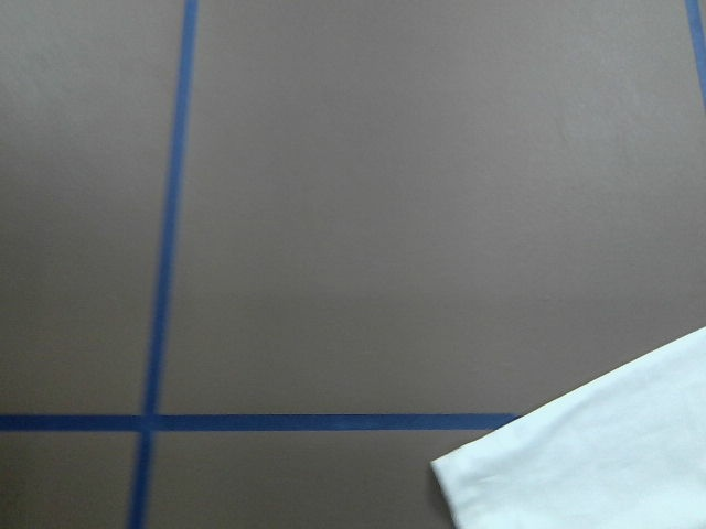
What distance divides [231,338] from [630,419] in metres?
0.268

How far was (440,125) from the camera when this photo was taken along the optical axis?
37.6 cm

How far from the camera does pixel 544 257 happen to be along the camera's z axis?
0.360 m

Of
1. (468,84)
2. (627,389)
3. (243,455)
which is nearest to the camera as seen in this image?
(243,455)

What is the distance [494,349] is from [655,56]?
26.9 cm

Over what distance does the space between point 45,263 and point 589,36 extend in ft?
1.413

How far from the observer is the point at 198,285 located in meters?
0.340

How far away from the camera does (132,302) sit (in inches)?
13.17

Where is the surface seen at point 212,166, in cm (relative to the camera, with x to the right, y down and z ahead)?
(-9.8, -7.0, 35.8)

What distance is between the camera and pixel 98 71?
367 millimetres

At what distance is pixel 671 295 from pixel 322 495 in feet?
0.900

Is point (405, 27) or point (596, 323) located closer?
point (596, 323)

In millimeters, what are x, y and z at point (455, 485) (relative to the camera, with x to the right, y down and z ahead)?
(63, 135, 318)

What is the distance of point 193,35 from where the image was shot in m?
0.378

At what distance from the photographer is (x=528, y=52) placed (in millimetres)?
394

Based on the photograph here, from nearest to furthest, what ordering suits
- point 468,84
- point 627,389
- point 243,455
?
point 243,455 → point 627,389 → point 468,84

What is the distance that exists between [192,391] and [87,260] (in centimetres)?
11.2

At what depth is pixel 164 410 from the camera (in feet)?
1.056

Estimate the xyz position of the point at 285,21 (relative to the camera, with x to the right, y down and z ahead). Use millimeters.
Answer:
(-51, -185, 385)

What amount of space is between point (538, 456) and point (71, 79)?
41.1 centimetres

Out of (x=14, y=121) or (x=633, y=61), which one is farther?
(x=633, y=61)

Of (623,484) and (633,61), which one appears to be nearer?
(623,484)

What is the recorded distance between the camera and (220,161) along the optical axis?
359 mm
